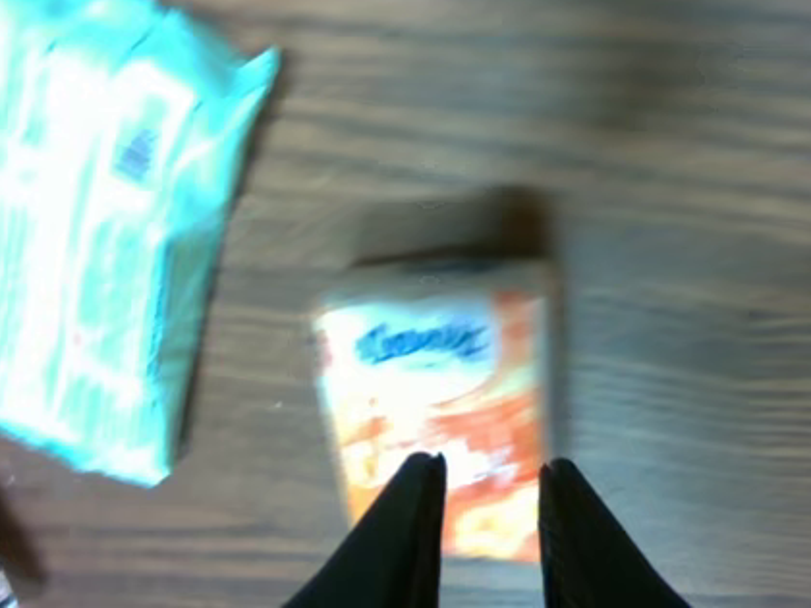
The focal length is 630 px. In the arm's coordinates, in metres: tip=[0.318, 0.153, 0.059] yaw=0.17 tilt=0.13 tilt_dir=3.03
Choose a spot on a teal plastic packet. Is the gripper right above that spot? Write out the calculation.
Teal plastic packet: at (83, 99)
Where the gripper would land: (522, 348)
Error right in the image: about -0.096 m
Error up in the image: about 0.048 m
Image right, in the arm's axes = (cos(yaw), sin(yaw)) = (cos(0.17), sin(0.17)) = (0.986, 0.169)
Image up, in the arm's axes = (-sin(yaw), cos(yaw)) = (-0.169, 0.986)
Move = error right * image right + error up * image up = -0.096 * (0.986, 0.169) + 0.048 * (-0.169, 0.986) = (-0.103, 0.031) m
New position = tip + move = (0.318, 0.153) + (-0.103, 0.031) = (0.215, 0.184) m
Distance to move = sqrt((-0.103)^2 + 0.031^2) = 0.108 m
Lined up (within 0.02 m)? 0.108 >= 0.02, so no
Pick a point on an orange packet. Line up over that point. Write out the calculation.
Orange packet: at (427, 329)
Where the gripper would land: (522, 348)
Error right in the image: about -0.020 m
Error up in the image: about 0.004 m
Image right, in the arm's axes = (cos(yaw), sin(yaw)) = (cos(0.17), sin(0.17)) = (0.986, 0.169)
Image up, in the arm's axes = (-sin(yaw), cos(yaw)) = (-0.169, 0.986)
Move = error right * image right + error up * image up = -0.020 * (0.986, 0.169) + 0.004 * (-0.169, 0.986) = (-0.020, 0.001) m
New position = tip + move = (0.318, 0.153) + (-0.020, 0.001) = (0.298, 0.154) m
Distance to move = sqrt((-0.020)^2 + 0.001^2) = 0.02002 m
Lined up before the move (within 0.02 m)? 0.02002 >= 0.02, so no
